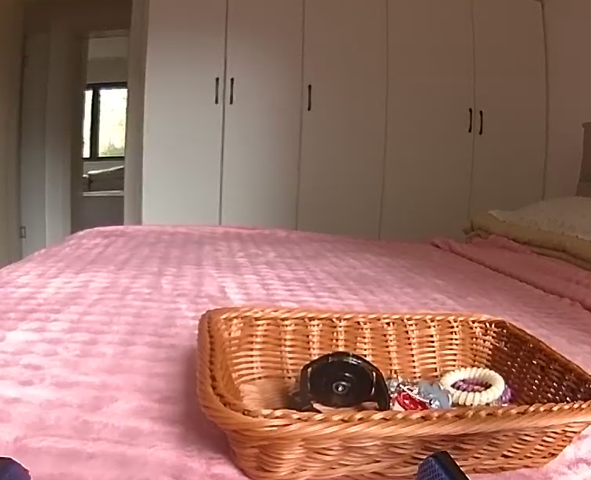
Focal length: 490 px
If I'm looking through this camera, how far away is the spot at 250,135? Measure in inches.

85.6

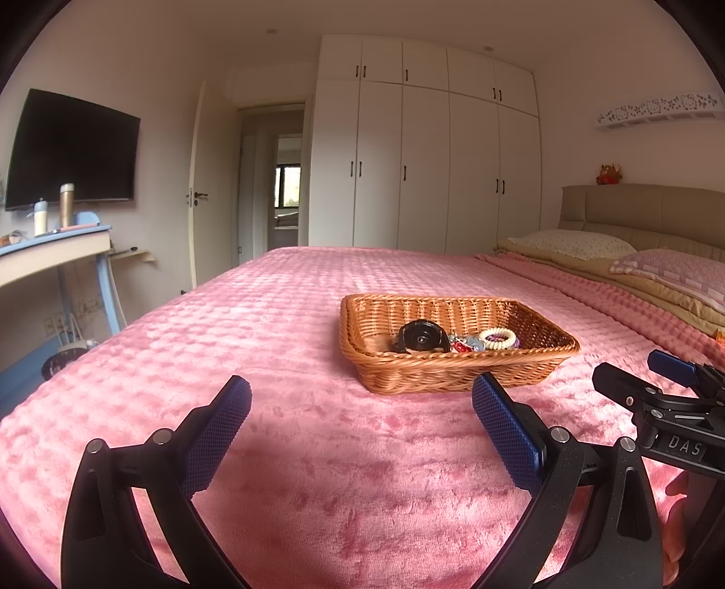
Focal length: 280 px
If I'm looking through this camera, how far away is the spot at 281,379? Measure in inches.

11.3

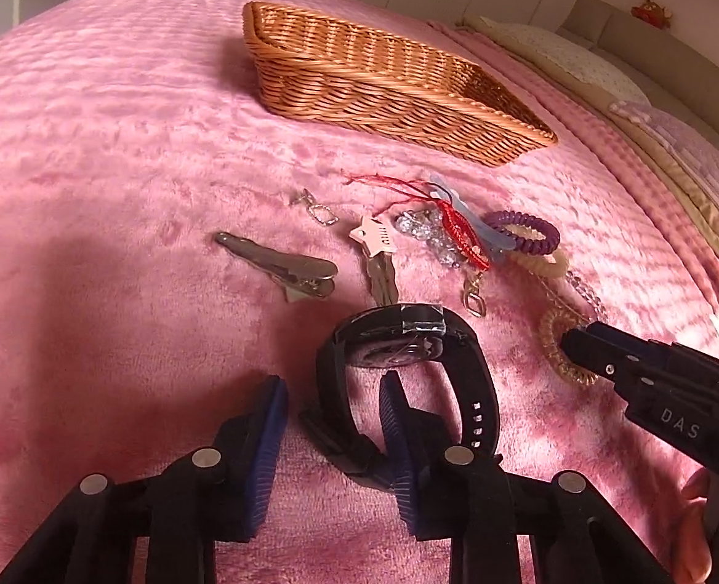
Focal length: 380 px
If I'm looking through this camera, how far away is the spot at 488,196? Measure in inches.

11.2

